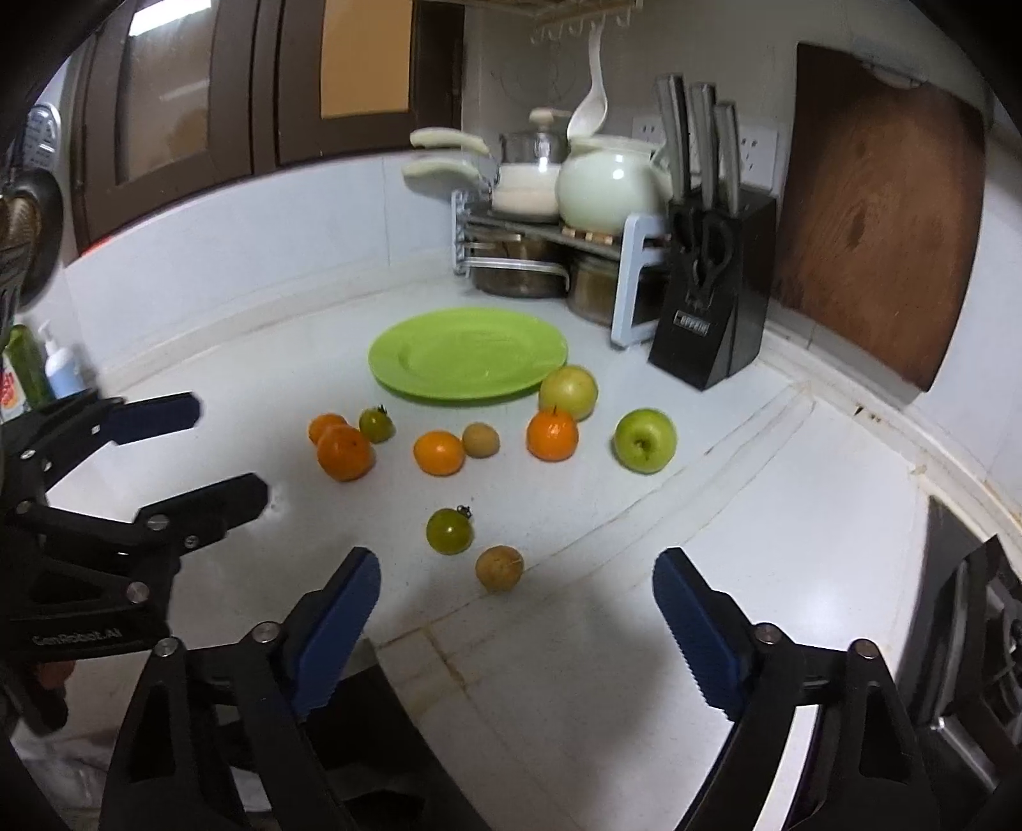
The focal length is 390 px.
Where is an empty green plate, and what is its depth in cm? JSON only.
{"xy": [468, 353], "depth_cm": 44.0}
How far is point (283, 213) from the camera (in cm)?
46.6
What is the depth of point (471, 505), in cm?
27.3
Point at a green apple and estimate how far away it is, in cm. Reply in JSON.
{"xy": [644, 440], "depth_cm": 28.2}
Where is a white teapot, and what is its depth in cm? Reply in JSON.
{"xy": [607, 189], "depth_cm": 37.4}
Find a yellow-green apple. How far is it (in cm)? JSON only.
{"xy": [567, 392], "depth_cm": 32.5}
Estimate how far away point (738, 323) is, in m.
0.364
